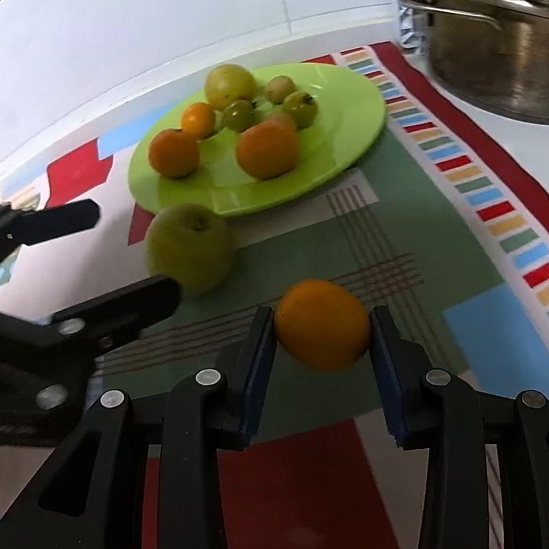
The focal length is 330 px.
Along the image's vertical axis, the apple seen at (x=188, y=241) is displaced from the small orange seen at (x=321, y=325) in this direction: up.
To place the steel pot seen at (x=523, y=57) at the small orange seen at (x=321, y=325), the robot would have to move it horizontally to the left in the image.
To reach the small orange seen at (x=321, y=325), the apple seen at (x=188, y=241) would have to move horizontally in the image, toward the right.
